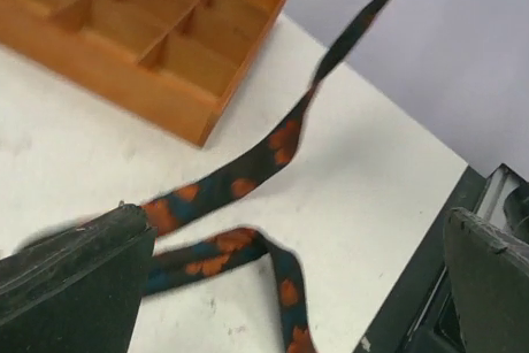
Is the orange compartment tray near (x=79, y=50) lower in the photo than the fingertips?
No.

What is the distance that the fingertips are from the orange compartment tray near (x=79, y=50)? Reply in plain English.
From the fingertips, the distance to the orange compartment tray near (x=79, y=50) comes to 369 millimeters.

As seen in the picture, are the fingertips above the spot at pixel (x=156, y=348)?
Yes.

